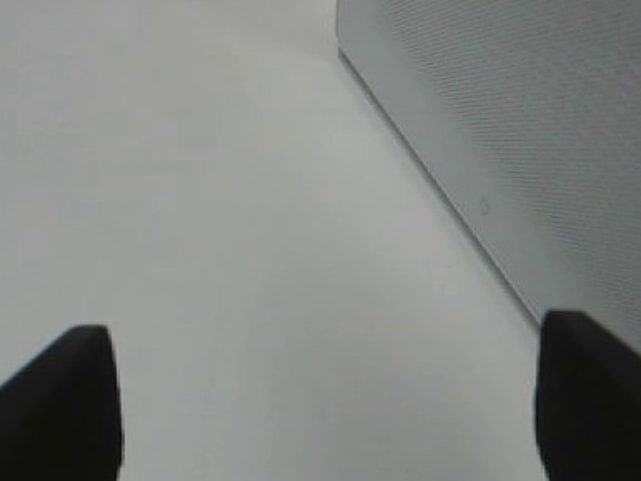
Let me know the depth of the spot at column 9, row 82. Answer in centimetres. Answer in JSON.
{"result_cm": 52.8}
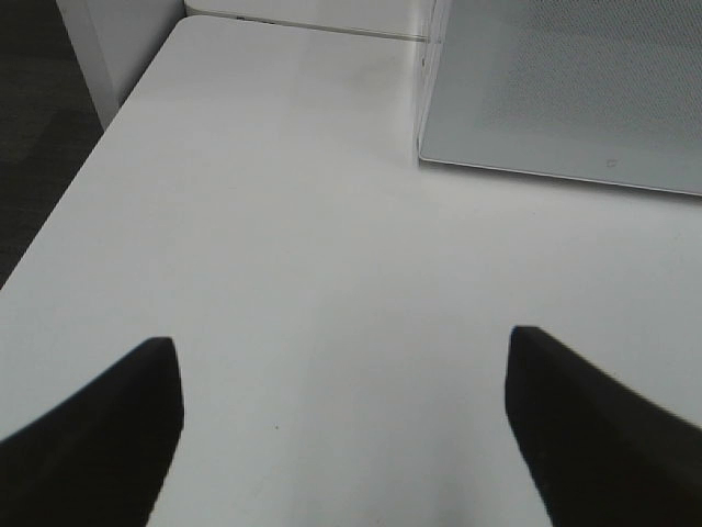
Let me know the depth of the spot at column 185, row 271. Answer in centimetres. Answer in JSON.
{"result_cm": 44.3}
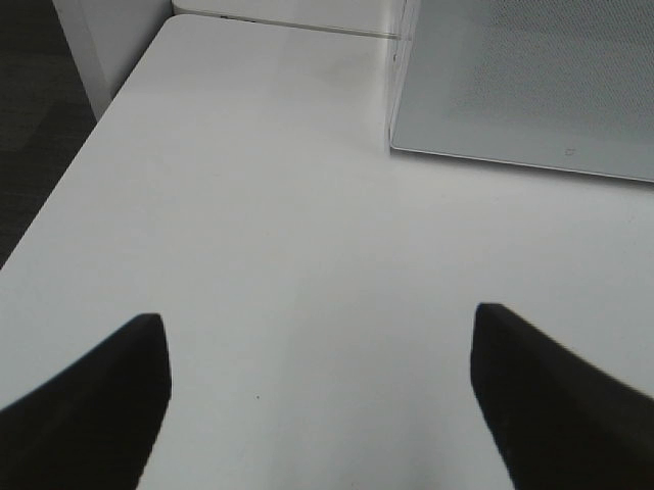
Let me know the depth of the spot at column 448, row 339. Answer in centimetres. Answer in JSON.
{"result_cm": 39.7}
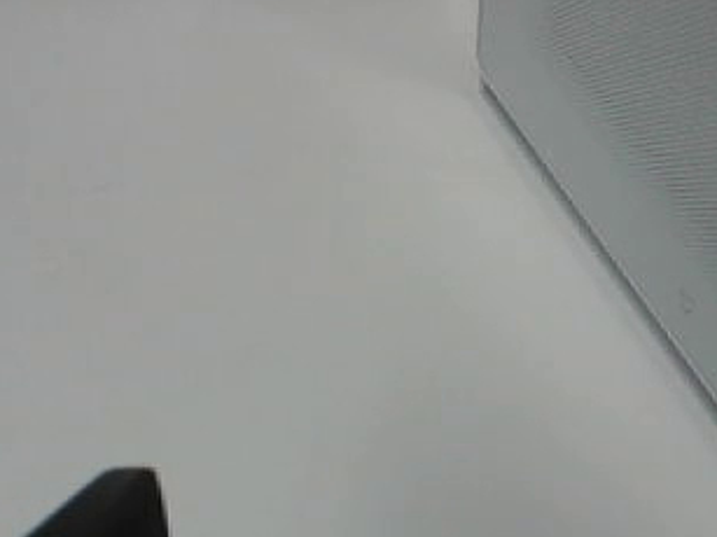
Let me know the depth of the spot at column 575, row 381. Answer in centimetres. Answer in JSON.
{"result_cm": 43.8}
